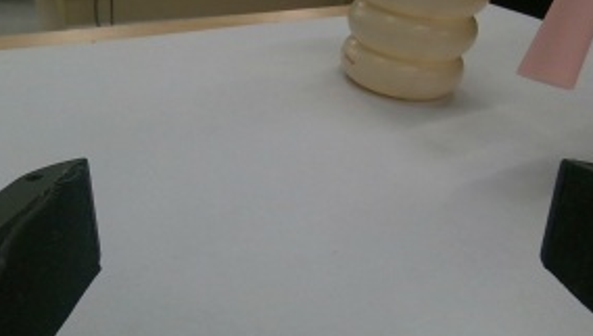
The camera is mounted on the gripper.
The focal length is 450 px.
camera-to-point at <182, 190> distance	24 centimetres.
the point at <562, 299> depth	21 centimetres.
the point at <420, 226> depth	24 centimetres.
